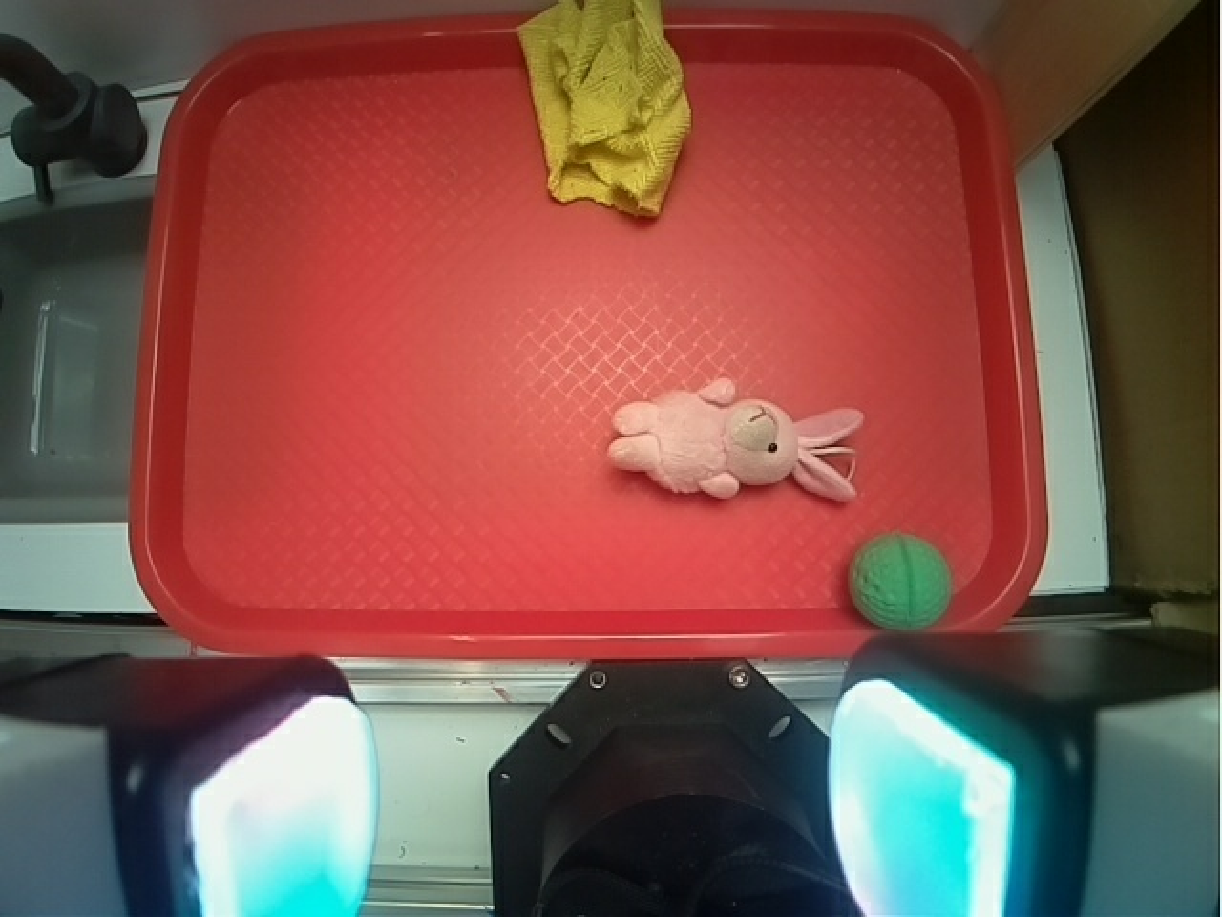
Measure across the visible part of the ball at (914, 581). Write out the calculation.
Actual size ~ 4.2 cm
Opposite edges: (850, 581), (951, 581)
Size in the image = 951 - 850 = 101 px
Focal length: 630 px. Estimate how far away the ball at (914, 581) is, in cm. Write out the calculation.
Depth = focal length * actual size / size in the image = 630 * 4.2 / 101 = 26.2 cm
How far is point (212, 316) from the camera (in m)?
0.30
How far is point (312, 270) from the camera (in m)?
0.30
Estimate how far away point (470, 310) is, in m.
0.30
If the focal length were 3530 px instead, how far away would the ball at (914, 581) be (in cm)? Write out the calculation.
Depth = focal length * actual size / size in the image = 3530 * 4.2 / 101 = 146.8 cm
